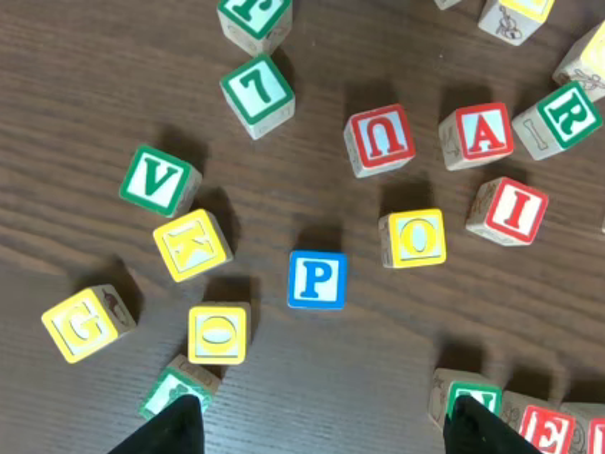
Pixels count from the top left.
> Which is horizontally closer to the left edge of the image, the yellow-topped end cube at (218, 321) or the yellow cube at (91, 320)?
The yellow cube.
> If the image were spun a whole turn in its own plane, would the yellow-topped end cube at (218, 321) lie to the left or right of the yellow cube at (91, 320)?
Right.
